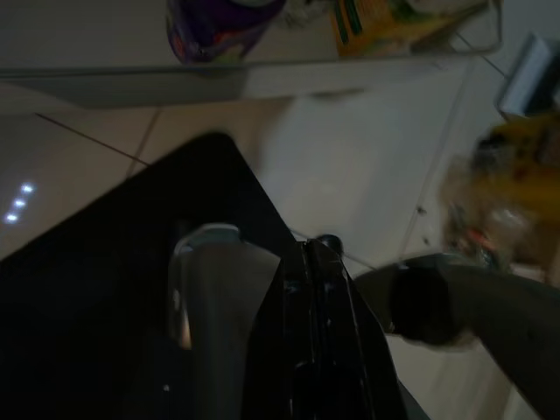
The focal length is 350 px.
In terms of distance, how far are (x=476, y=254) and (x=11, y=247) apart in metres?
0.954

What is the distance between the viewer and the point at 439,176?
85.7cm

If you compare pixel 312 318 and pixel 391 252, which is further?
pixel 391 252

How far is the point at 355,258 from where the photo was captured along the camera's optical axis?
77.3 cm

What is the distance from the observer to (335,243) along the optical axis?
73.1 centimetres

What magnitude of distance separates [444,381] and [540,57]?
0.861 metres

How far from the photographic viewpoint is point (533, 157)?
0.744m

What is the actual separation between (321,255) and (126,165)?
0.554 metres

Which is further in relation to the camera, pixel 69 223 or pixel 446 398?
pixel 446 398

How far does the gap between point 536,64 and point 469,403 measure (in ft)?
2.922

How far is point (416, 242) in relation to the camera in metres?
0.848

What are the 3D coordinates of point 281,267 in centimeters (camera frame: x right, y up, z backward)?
(0.0, -1.4, -8.8)

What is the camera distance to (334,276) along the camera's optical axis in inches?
3.25

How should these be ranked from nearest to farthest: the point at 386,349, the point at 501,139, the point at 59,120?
the point at 386,349, the point at 59,120, the point at 501,139

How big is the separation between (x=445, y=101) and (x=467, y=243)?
13.86 inches

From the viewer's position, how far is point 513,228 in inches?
33.35

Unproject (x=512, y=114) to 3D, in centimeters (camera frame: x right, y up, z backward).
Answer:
(59.0, 24.5, -88.0)

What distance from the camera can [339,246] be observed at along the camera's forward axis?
2.421ft

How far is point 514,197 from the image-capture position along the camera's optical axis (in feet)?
2.614

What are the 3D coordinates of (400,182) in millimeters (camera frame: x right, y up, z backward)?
(285, 67, -830)

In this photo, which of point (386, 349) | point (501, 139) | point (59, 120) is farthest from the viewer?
point (501, 139)

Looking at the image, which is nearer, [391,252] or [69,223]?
[69,223]

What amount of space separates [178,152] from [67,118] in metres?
0.173
